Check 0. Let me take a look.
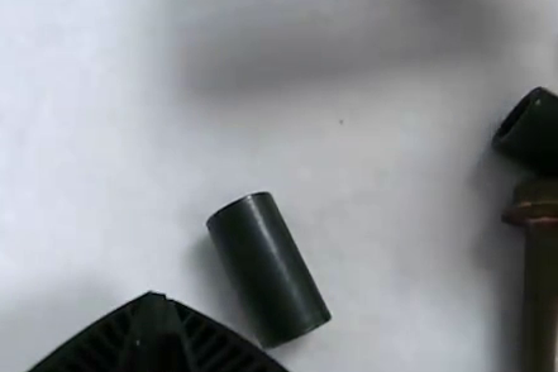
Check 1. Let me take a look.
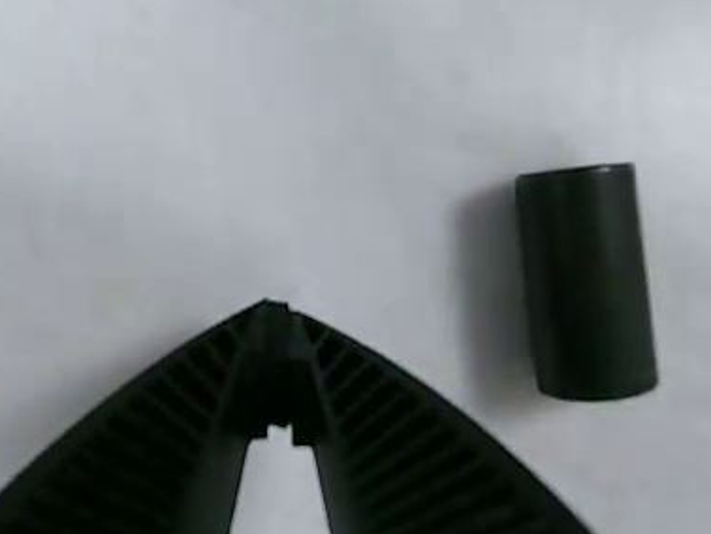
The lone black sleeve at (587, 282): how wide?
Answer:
It measures about 1.8 cm.
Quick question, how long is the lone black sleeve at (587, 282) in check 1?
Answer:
3.5 cm.
